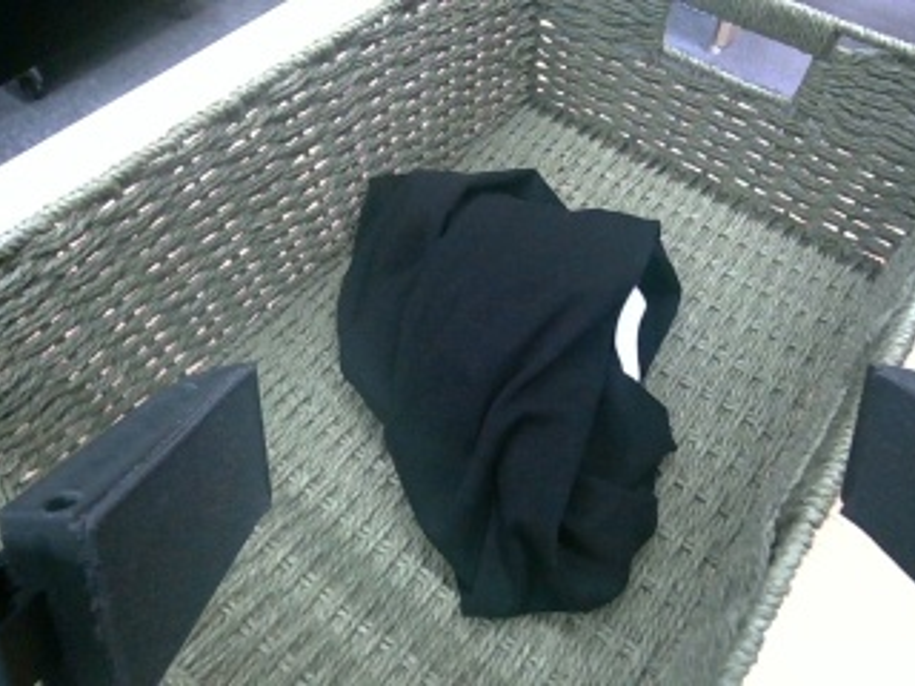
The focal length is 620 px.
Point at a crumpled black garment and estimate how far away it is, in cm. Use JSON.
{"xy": [524, 387], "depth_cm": 24.3}
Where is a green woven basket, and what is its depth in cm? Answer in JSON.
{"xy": [882, 130], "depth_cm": 30.3}
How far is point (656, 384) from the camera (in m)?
0.310
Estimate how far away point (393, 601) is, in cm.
25.4
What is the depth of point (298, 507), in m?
0.274
